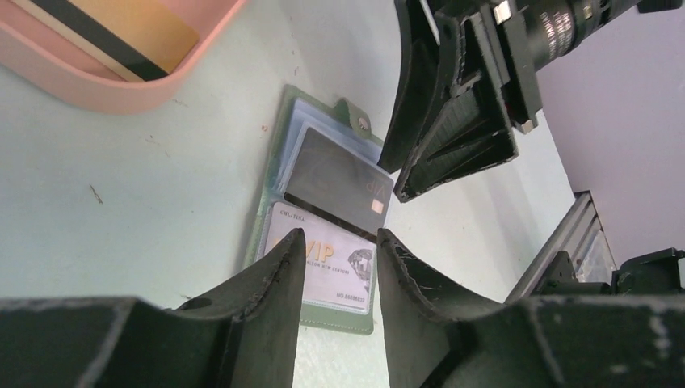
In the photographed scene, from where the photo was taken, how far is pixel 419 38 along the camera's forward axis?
0.219 metres

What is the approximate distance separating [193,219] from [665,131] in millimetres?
689

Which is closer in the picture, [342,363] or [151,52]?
[151,52]

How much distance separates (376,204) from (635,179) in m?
0.569

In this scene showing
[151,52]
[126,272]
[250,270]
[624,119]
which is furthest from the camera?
[624,119]

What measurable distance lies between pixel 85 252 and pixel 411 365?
0.530 feet

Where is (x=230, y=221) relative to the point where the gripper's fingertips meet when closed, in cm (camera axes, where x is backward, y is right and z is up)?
(-5.7, -6.6, 0.2)

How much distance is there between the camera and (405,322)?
0.077m

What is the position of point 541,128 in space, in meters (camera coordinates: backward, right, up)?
(-0.559, 0.320, 0.107)

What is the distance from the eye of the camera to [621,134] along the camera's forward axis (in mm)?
576

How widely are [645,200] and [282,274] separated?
72.2 cm

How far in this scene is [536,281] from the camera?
0.430 meters

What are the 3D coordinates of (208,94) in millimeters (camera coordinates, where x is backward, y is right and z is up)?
(-214, -84, 63)

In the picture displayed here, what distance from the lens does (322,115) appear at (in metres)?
0.254

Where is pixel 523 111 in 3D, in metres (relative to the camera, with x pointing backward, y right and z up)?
(-0.208, 0.108, 0.051)

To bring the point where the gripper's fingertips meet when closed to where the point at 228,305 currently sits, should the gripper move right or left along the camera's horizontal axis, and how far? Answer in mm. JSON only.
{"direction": "left", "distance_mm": 22}

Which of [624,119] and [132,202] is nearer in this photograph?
[132,202]

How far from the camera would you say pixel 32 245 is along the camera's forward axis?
5.88 inches

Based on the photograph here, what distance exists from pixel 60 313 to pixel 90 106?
0.167m

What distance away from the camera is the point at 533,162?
0.510m

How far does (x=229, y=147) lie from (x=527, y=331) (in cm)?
20.8

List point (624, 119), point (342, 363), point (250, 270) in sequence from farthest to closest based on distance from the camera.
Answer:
point (624, 119), point (342, 363), point (250, 270)

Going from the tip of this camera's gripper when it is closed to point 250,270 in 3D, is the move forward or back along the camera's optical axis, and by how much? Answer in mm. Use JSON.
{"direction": "back", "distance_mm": 51}

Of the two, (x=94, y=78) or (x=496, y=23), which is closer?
(x=94, y=78)

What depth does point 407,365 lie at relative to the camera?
0.247 ft

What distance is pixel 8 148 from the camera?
0.496 feet

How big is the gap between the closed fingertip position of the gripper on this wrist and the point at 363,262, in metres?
0.109
